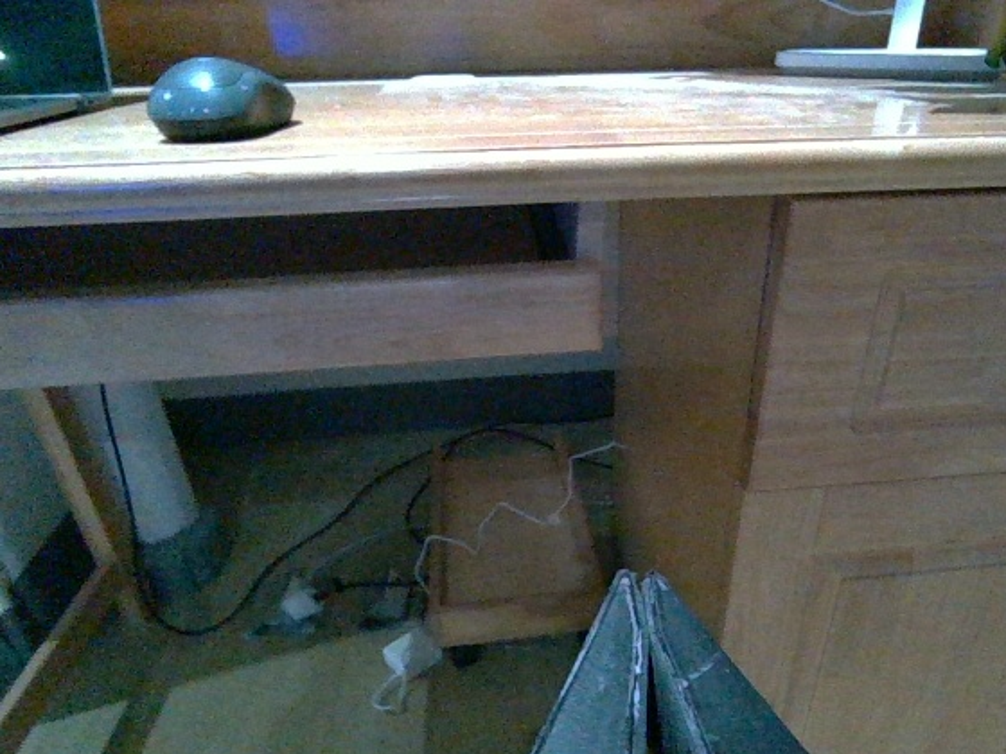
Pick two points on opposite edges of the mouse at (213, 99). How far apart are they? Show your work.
Actual size ≈ 7.8 cm
Endpoints: (148, 99), (293, 99)
Apparent size = 293 − 148 = 145 px
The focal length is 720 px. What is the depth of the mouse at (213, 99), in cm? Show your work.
Depth = focal length × actual size ÷ apparent size = 720 × 7.8 ÷ 145 = 38.7 cm
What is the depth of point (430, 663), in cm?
97.1
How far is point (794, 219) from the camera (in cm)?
39.2
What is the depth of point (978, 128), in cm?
39.7
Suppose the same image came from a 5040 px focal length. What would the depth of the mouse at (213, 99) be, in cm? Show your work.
Depth = focal length × actual size ÷ apparent size = 5040 × 7.8 ÷ 145 = 271.1 cm
